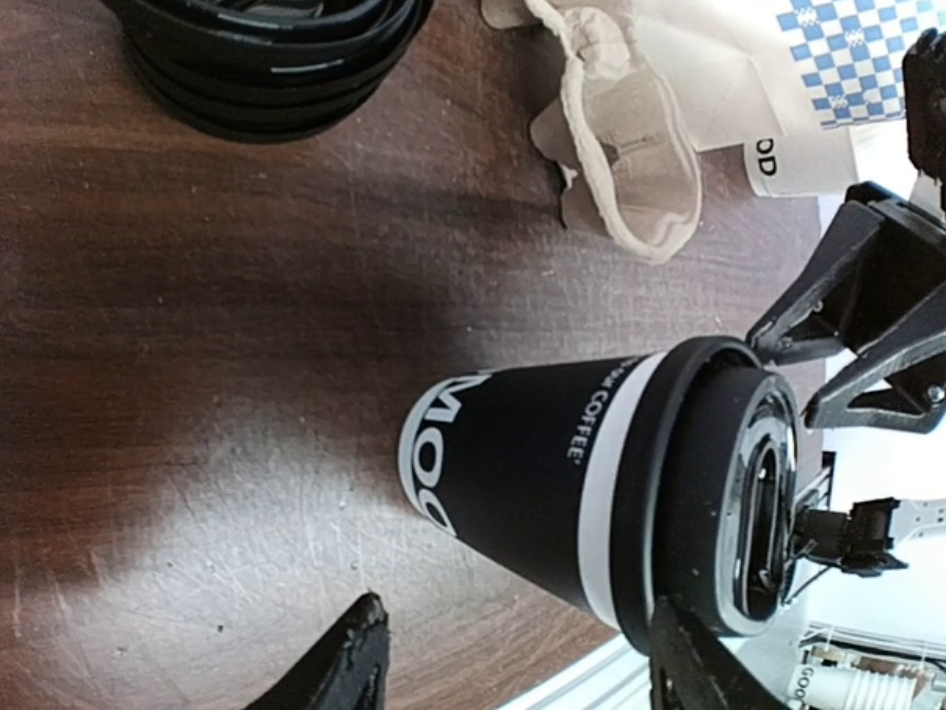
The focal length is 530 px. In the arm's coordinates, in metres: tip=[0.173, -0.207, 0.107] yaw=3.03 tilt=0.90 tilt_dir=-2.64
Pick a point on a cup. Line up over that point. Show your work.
Cup: pixel (624, 481)
Going straight down, the gripper lands at: (307, 516)
Error right in the picture: about 0.025 m
Error up in the picture: about 0.026 m
Picture right, in the arm's axes = (cos(yaw), sin(yaw)) = (cos(3.03), sin(3.03)) = (-0.994, 0.111)
Picture up, in the arm's axes = (-sin(yaw), cos(yaw)) = (-0.111, -0.994)
Move = error right * picture right + error up * picture up = 0.025 * (-0.994, 0.111) + 0.026 * (-0.111, -0.994) = (-0.028, -0.023) m
Target = tip + move = (0.173, -0.207) + (-0.028, -0.023) = (0.145, -0.230) m
Distance to move = sqrt((-0.028)^2 + (-0.023)^2) = 0.036 m
Already lined up (within 0.02 m)? 0.036 >= 0.02, so no
